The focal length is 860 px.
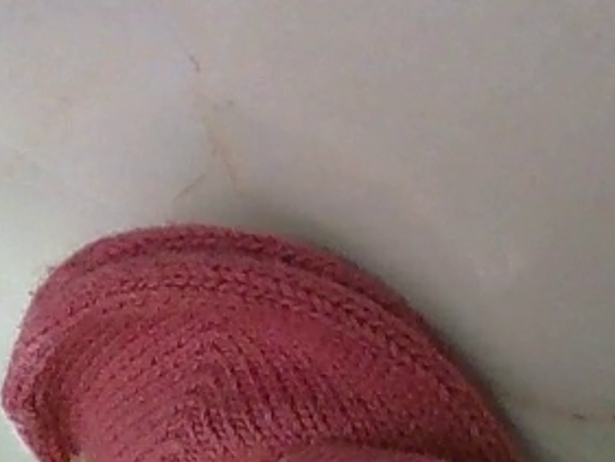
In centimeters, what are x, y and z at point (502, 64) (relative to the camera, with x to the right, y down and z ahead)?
(1.6, -1.4, 7.1)

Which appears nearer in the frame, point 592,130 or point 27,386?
point 592,130

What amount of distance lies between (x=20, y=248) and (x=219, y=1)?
0.065 m

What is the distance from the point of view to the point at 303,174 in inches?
3.57

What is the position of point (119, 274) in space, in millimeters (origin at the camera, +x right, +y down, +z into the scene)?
(-21, 5, 97)

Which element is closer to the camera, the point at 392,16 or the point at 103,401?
the point at 392,16

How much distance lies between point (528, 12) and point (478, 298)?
0.027m

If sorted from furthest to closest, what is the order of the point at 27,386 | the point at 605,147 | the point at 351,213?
the point at 27,386 → the point at 351,213 → the point at 605,147

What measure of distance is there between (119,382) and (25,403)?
17mm

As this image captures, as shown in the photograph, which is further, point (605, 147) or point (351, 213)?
point (351, 213)

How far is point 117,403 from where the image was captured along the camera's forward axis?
10.3cm

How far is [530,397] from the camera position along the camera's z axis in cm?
8.2

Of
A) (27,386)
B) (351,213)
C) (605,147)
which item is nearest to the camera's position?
(605,147)

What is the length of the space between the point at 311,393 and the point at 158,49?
0.042 m

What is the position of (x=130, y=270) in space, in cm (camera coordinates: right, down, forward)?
(-2.0, 0.4, 9.6)

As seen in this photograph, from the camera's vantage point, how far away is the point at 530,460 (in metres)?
0.085

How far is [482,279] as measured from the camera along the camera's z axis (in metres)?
0.080

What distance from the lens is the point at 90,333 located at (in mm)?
101

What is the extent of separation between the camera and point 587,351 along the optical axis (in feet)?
0.248

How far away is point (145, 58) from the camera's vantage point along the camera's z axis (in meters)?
0.100

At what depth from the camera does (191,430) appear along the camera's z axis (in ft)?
0.311
